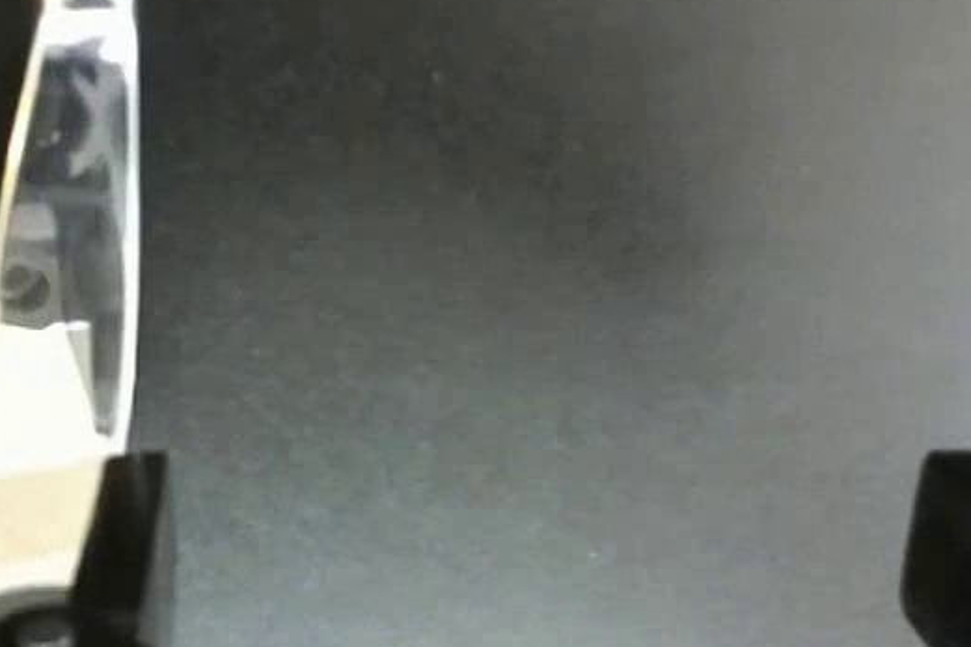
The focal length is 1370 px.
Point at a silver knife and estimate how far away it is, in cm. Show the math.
Position in the image: (60, 297)
Edges: (7, 148), (137, 156)
Span in pixels = √((137 - 7)² + (156 - 148)²) = 130 px
Physical span ≈ 1.5 cm
Depth = focal length · physical span / span in pixels = 1370 · 1.5 / 130 = 15.8 cm
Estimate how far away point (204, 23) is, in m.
0.155
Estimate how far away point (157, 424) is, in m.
0.181
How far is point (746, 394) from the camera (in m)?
0.194
